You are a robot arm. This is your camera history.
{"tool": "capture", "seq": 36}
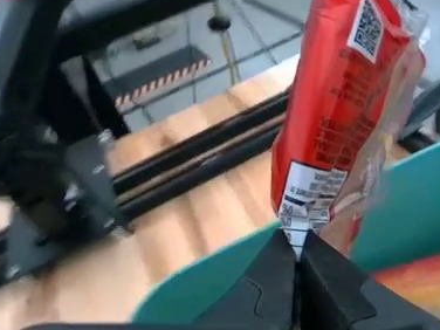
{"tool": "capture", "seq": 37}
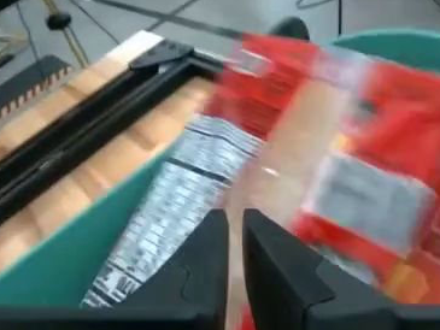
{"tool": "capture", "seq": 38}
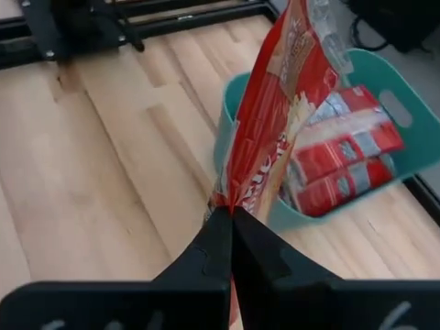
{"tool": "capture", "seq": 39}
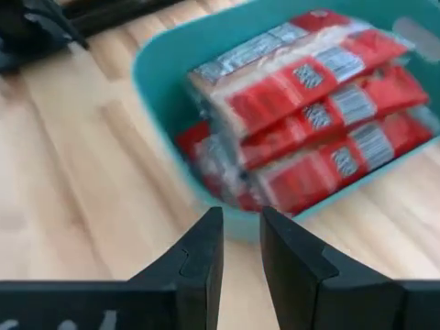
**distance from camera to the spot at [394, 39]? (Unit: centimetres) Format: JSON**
{"answer_cm": 25.9}

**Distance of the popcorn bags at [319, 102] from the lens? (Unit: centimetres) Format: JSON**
{"answer_cm": 24.2}

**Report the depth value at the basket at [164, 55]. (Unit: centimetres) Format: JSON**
{"answer_cm": 25.3}

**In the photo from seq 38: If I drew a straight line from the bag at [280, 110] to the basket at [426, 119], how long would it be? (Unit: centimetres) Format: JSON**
{"answer_cm": 38.1}

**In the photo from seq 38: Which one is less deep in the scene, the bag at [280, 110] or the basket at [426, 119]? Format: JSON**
{"answer": "bag"}

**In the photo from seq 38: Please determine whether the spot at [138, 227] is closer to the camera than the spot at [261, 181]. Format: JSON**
{"answer": false}

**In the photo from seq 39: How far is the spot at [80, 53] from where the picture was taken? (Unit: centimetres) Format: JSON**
{"answer_cm": 41.0}

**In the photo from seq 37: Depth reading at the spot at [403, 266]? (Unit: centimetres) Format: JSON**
{"answer_cm": 12.7}

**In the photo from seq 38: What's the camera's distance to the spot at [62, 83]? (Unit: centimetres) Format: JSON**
{"answer_cm": 41.0}

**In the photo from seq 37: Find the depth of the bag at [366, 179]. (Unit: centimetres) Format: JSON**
{"answer_cm": 13.5}

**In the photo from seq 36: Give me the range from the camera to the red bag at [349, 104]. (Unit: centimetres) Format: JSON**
{"answer_cm": 8.8}

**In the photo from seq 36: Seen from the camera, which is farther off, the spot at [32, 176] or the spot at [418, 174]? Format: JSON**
{"answer": "spot at [32, 176]"}

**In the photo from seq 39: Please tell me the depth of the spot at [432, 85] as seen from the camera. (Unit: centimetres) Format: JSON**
{"answer_cm": 28.6}

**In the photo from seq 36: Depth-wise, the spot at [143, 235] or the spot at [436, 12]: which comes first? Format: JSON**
{"answer": "spot at [143, 235]"}

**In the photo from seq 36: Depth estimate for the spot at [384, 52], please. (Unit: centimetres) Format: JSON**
{"answer_cm": 8.9}

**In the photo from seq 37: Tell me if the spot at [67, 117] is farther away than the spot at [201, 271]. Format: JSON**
{"answer": true}

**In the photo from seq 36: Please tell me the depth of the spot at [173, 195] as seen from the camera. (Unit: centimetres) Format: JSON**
{"answer_cm": 44.7}

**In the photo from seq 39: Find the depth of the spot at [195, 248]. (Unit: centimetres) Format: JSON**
{"answer_cm": 7.2}

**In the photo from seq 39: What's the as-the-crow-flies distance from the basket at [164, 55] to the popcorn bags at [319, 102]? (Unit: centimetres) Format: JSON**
{"answer_cm": 13.6}

